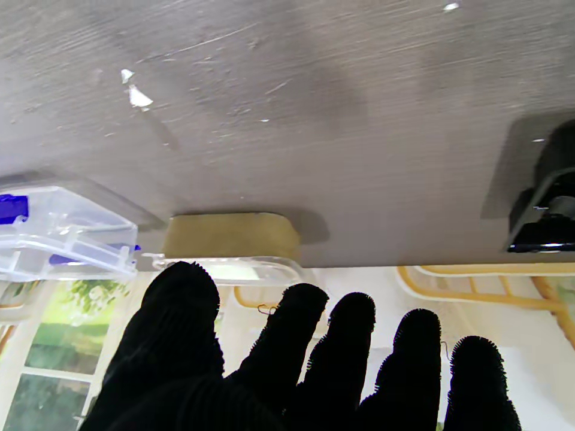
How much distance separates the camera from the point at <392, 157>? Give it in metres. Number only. 0.249
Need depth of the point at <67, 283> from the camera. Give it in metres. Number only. 0.793
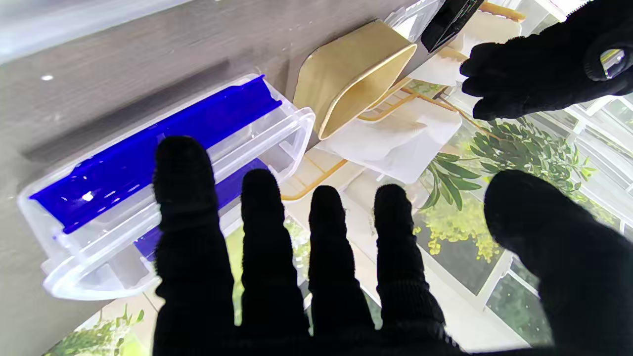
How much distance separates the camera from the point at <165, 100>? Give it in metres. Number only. 0.187
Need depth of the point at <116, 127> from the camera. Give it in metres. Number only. 0.174
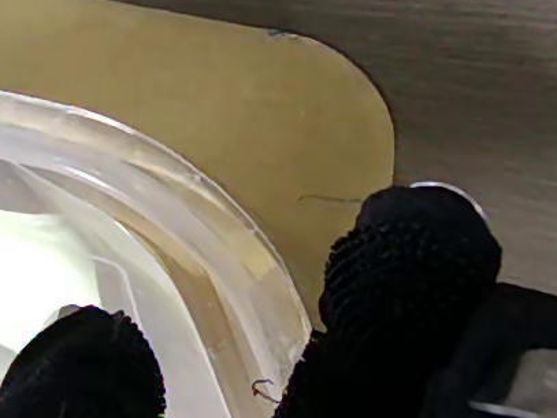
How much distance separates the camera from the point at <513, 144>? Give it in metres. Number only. 0.156
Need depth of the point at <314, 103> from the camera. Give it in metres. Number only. 0.154
